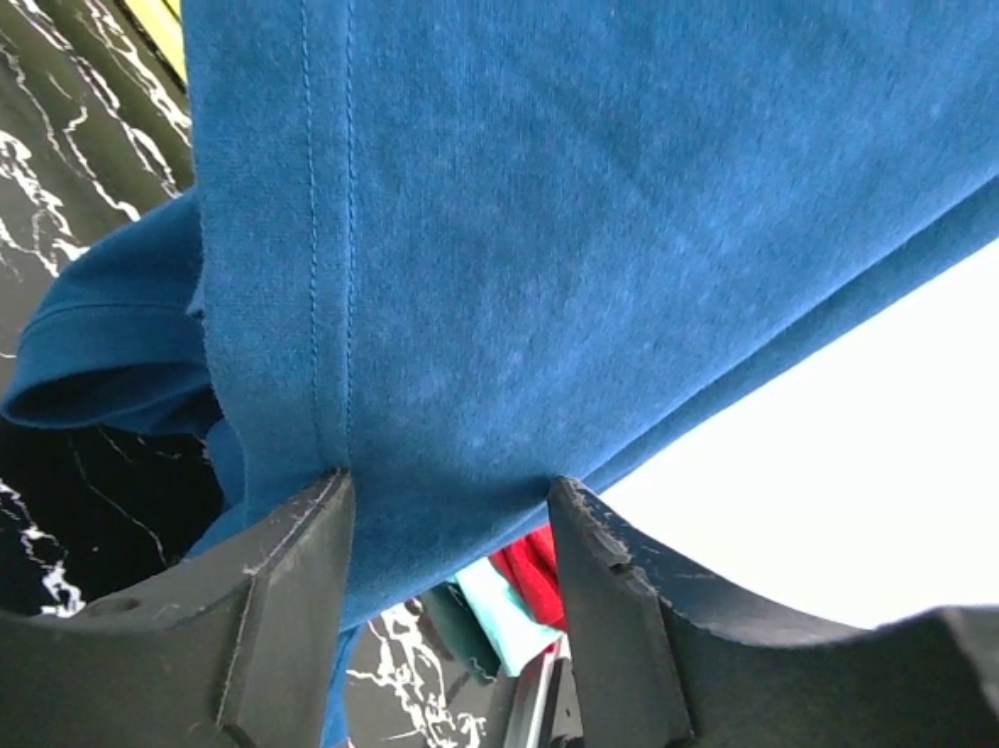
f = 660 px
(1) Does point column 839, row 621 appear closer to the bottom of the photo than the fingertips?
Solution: Yes.
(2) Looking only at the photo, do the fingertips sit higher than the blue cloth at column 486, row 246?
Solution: No.
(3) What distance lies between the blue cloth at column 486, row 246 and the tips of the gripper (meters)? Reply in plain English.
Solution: 0.056 meters from the fingertips.
